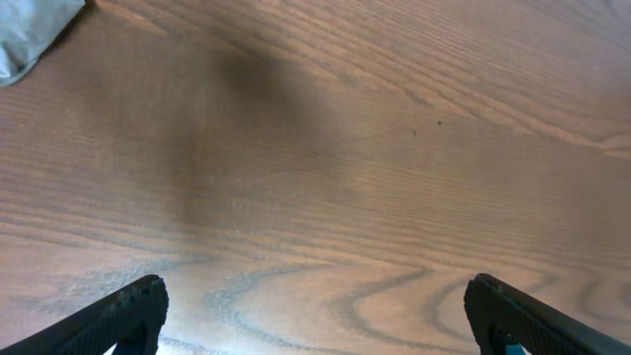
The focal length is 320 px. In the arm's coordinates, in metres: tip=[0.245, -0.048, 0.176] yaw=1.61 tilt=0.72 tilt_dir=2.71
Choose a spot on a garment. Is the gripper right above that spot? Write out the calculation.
Garment: at (34, 19)
Going straight down, the gripper lands at: (233, 253)
Offset right in the picture: about -0.139 m
Offset up in the picture: about 0.151 m
Picture right, in the arm's axes = (cos(yaw), sin(yaw)) = (cos(1.61), sin(1.61)) = (-0.039, 0.999)
Picture up, in the arm's axes = (-sin(yaw), cos(yaw)) = (-0.999, -0.039)
Move = offset right * picture right + offset up * picture up = -0.139 * (-0.039, 0.999) + 0.151 * (-0.999, -0.039) = (-0.145, -0.145) m
Goal = tip + move = (0.245, -0.048) + (-0.145, -0.145) = (0.100, -0.193) m
Distance to move = sqrt((-0.145)^2 + (-0.145)^2) = 0.205 m
Lined up (within 0.02 m)? 0.205 >= 0.02, so no
